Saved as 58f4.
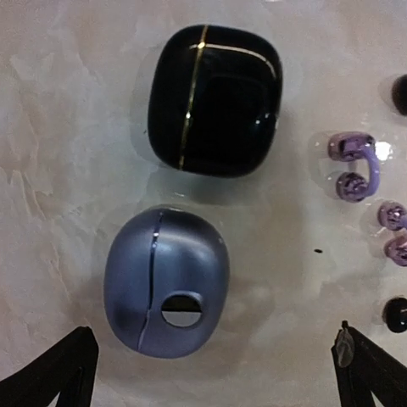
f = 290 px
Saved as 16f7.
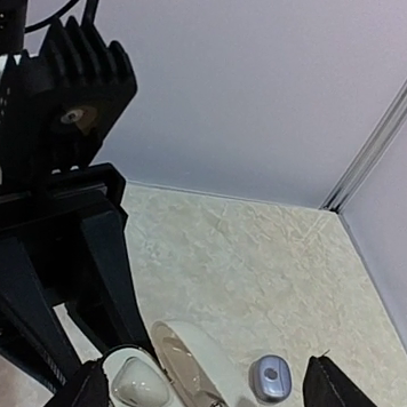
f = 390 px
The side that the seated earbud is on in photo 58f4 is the right.
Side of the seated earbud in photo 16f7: left.
